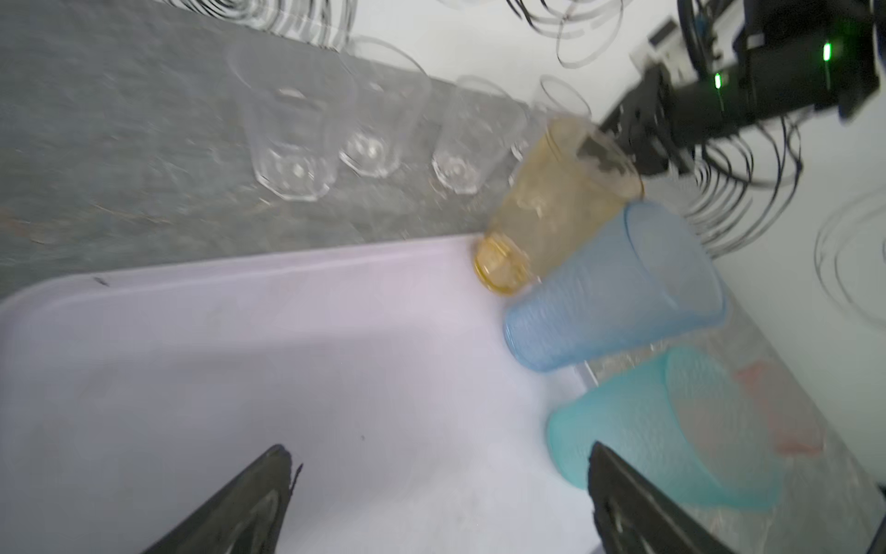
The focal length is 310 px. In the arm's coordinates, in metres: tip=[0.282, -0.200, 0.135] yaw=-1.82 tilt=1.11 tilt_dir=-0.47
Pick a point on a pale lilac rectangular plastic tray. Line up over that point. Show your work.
Pale lilac rectangular plastic tray: pixel (339, 352)
Where the gripper would land: (355, 486)
Error right in the picture ≈ -0.023 m
Error up in the picture ≈ 0.077 m
Picture right, in the arm's axes = (cos(yaw), sin(yaw)) = (cos(-1.82), sin(-1.82)) = (-0.247, -0.969)
Picture up, in the arm's axes = (-sin(yaw), cos(yaw)) = (0.969, -0.247)
Move = error right × picture right + error up × picture up = -0.023 × (-0.247, -0.969) + 0.077 × (0.969, -0.247) = (0.080, 0.003) m
Target = tip + move = (0.282, -0.200) + (0.080, 0.003) = (0.362, -0.197) m
Distance to move = √(0.080² + 0.003²) = 0.080 m
Lined up before the move (within 0.02 m)? 0.080 ≥ 0.02, so no
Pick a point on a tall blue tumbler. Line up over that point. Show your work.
Tall blue tumbler: pixel (635, 289)
Where the gripper would land: (355, 486)
Error right in the picture ≈ 0.118 m
Error up in the picture ≈ 0.083 m
Picture right, in the arm's axes = (cos(yaw), sin(yaw)) = (cos(-1.82), sin(-1.82)) = (-0.247, -0.969)
Picture up, in the arm's axes = (-sin(yaw), cos(yaw)) = (0.969, -0.247)
Move = error right × picture right + error up × picture up = 0.118 × (-0.247, -0.969) + 0.083 × (0.969, -0.247) = (0.051, -0.135) m
Target = tip + move = (0.282, -0.200) + (0.051, -0.135) = (0.333, -0.335) m
Distance to move = √(0.051² + (-0.135)²) = 0.144 m
Lined up before the move (within 0.02 m)? 0.144 ≥ 0.02, so no
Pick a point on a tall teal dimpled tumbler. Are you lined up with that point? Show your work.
Tall teal dimpled tumbler: pixel (672, 414)
Where the gripper would land: (355, 486)
Error right in the picture ≈ 0.147 m
Error up in the picture ≈ 0.027 m
Picture right, in the arm's axes = (cos(yaw), sin(yaw)) = (cos(-1.82), sin(-1.82)) = (-0.247, -0.969)
Picture up, in the arm's axes = (-sin(yaw), cos(yaw)) = (0.969, -0.247)
Move = error right × picture right + error up × picture up = 0.147 × (-0.247, -0.969) + 0.027 × (0.969, -0.247) = (-0.010, -0.149) m
Target = tip + move = (0.282, -0.200) + (-0.010, -0.149) = (0.272, -0.349) m
Distance to move = √((-0.010)² + (-0.149)²) = 0.149 m
Lined up (within 0.02 m)? 0.149 ≥ 0.02, so no
